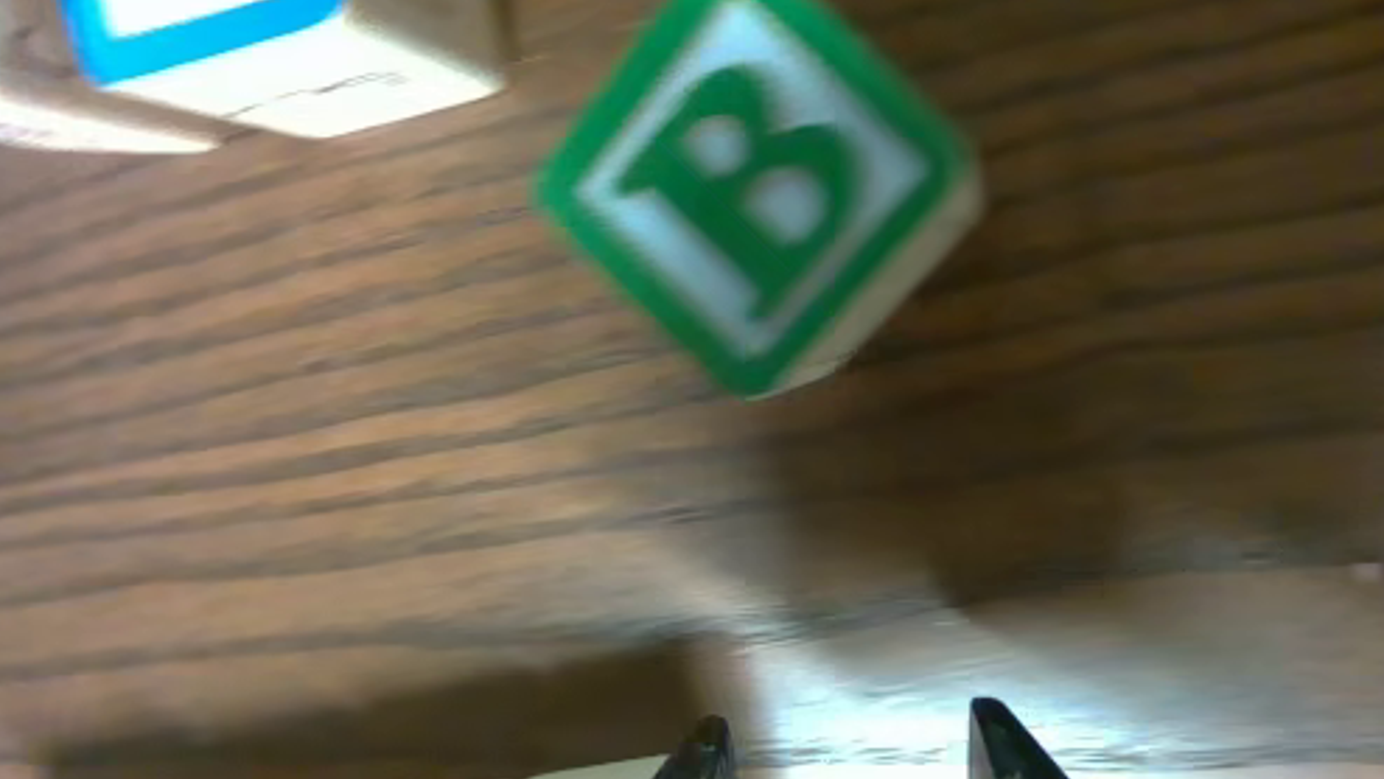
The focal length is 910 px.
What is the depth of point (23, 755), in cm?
14.8
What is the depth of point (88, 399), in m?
0.134
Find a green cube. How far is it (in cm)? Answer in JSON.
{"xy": [757, 183], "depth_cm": 8.0}
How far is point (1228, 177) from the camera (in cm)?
10.0
